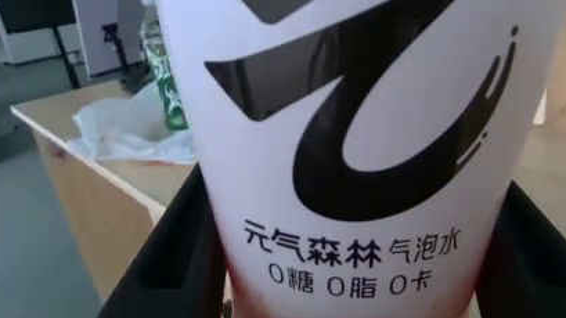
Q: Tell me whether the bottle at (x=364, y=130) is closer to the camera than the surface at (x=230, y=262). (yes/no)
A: yes
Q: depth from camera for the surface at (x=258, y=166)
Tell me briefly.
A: Around 7.0 centimetres.
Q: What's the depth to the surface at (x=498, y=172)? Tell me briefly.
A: Approximately 7.2 centimetres.
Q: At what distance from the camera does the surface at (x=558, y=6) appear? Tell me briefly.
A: Approximately 5.9 centimetres.
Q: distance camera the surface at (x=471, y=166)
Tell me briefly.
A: Depth: 6.7 centimetres.
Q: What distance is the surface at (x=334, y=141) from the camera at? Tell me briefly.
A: Around 6.3 centimetres.
